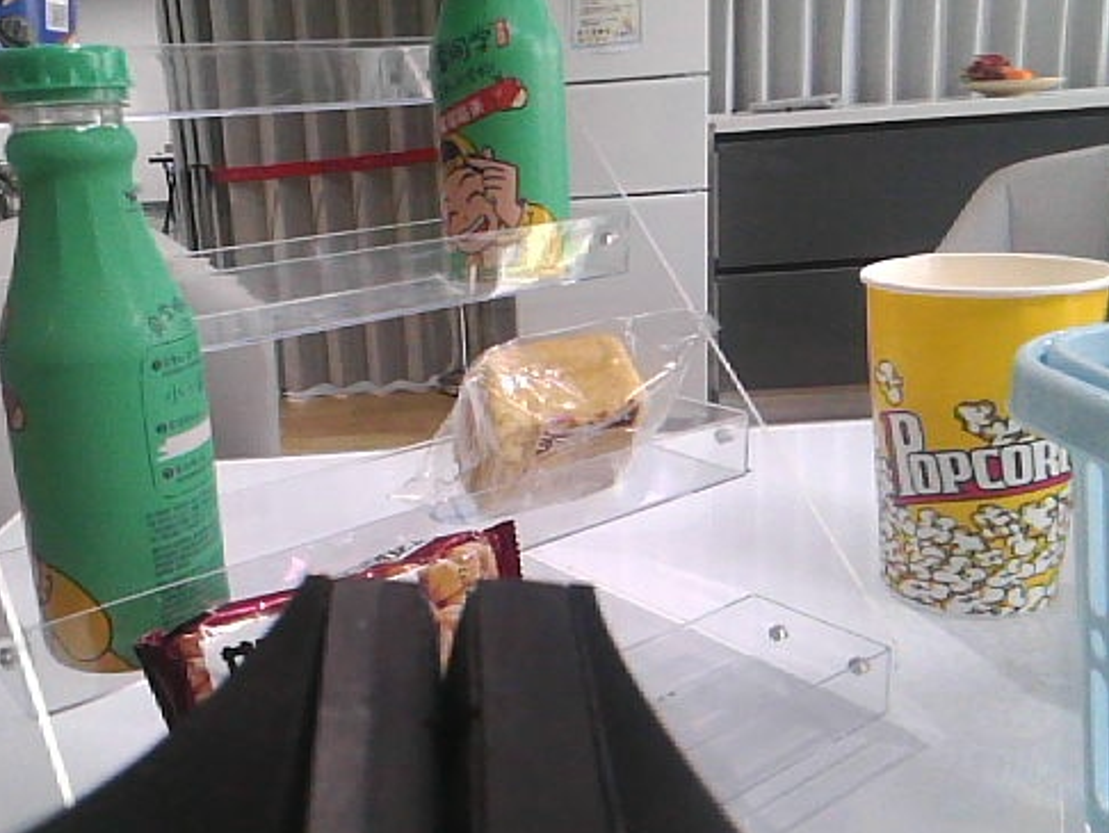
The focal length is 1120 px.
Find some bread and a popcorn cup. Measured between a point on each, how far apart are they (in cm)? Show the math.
Bread: pixel (557, 414), depth ≈ 45.8 cm
Popcorn cup: pixel (980, 432), depth ≈ 54.9 cm
Offset across the image ≈ 21.4 cm
Depth offset = 54.9 − 45.8 = 9.1 cm
Distance = √(offset across the image² + depth offset²) = √(21.4² + 9.1²) = 23.3 cm
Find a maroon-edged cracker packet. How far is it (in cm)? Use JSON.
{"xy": [208, 649], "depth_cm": 34.5}
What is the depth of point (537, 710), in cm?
8.9
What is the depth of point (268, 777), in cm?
7.9
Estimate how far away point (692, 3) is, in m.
3.220
